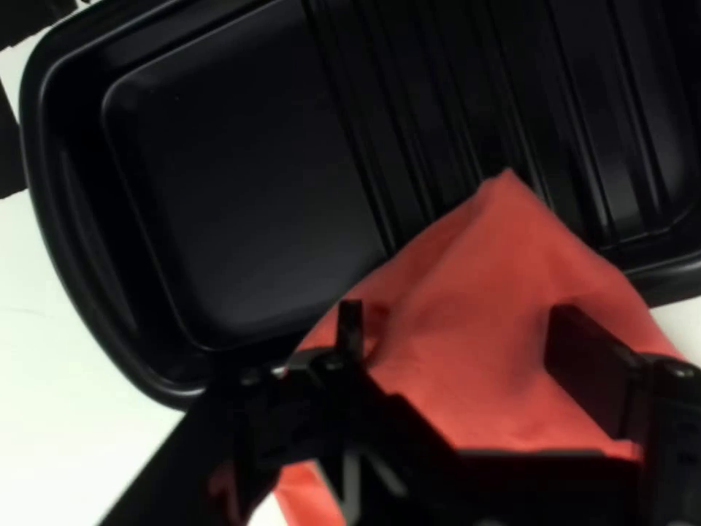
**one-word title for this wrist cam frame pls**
Gripping

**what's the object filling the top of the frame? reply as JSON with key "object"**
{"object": "black tray"}

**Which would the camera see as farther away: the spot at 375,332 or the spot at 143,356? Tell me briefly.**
Farther: the spot at 143,356

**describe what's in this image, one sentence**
A black gripper is around a piece of red fabric that partly overlaps a black ridged tray on a white surface.

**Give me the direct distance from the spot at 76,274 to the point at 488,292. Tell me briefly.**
Looks like 6.2 inches.

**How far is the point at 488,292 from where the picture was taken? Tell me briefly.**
6.4 inches.

